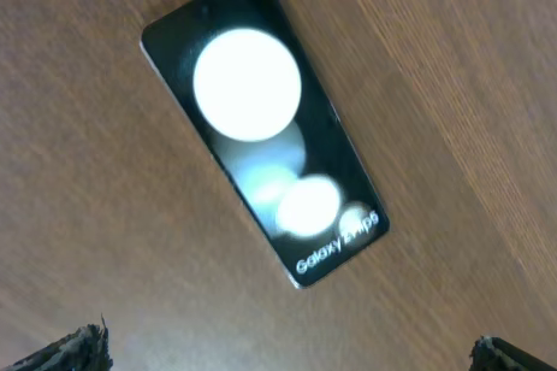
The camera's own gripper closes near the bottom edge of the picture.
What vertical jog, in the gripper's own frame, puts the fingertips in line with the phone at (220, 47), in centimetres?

Up by 6.2 cm.

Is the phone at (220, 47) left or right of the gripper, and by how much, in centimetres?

Left by 4.1 cm.

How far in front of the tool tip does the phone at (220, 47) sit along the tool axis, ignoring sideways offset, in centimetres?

15.6 cm.

